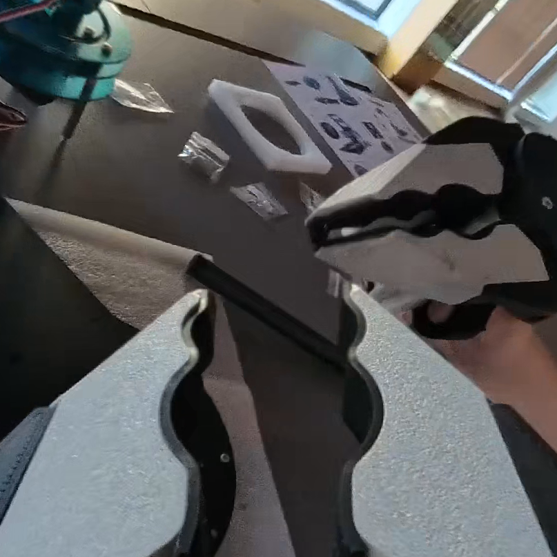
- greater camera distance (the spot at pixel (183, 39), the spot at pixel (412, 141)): the spot at pixel (412, 141)
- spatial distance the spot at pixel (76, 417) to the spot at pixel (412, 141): 1016 mm
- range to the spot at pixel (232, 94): 631 mm
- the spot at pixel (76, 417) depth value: 90 mm
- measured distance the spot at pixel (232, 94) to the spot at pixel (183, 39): 107 mm
